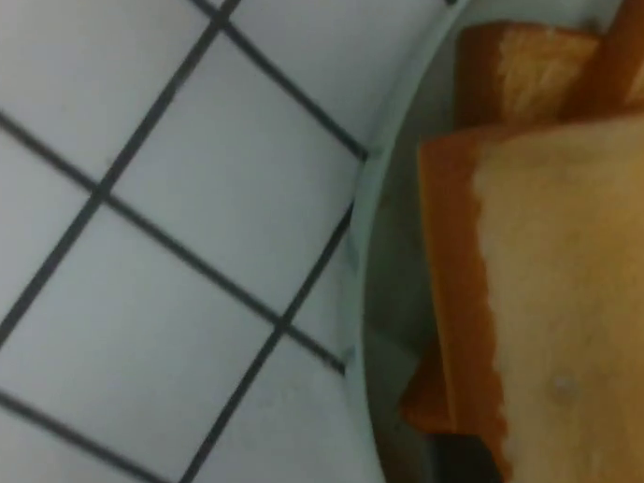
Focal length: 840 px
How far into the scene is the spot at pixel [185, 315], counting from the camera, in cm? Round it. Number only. 17
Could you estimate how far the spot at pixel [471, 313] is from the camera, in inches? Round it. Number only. 6
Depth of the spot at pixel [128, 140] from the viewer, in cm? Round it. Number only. 16
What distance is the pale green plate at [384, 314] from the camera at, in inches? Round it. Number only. 7
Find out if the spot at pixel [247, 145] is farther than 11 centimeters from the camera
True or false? true
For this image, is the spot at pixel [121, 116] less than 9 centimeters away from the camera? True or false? false
